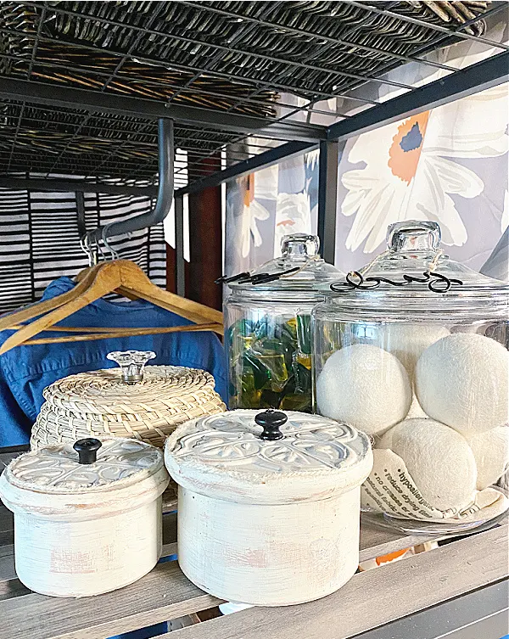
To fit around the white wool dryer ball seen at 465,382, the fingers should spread 0.069 m.
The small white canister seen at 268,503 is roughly 0.132 m across.
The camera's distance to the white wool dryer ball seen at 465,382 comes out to 0.584 m.
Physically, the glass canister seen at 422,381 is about 0.215 m in length.
